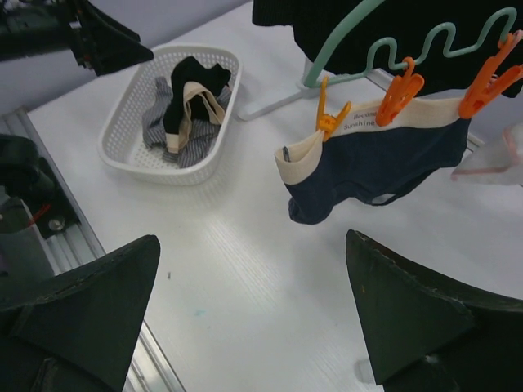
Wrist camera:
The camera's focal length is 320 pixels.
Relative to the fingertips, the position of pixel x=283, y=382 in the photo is lower.
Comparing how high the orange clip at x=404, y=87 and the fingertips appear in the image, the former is higher.
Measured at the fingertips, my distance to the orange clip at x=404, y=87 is 0.224 m.
